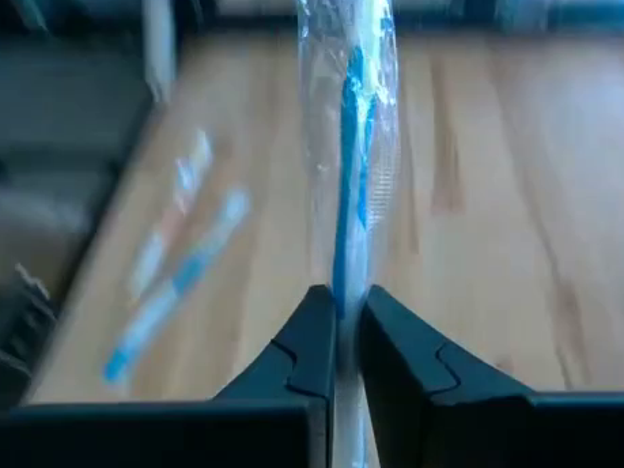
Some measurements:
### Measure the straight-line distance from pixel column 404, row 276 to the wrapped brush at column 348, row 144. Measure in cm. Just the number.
25.3

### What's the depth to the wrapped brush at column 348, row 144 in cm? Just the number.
9.7

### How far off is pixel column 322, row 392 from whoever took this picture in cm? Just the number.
6.1

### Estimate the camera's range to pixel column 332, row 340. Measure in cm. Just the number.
7.6

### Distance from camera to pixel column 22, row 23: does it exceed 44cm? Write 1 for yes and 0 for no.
1

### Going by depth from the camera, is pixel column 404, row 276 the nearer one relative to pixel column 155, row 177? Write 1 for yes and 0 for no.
1

